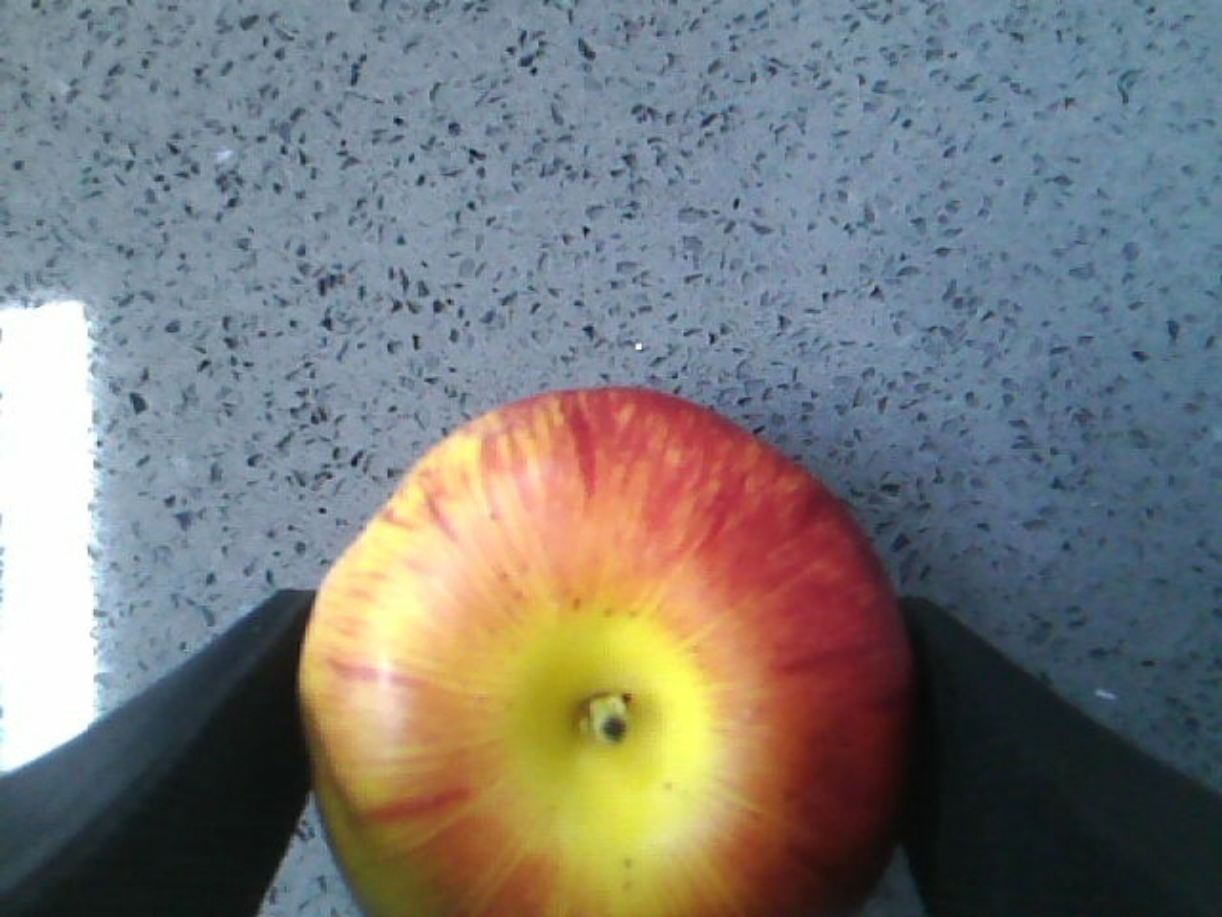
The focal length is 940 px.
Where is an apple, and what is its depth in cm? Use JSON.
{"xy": [608, 663], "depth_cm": 9.2}
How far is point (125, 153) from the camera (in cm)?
16.4
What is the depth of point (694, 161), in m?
0.165
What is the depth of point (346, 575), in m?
0.101
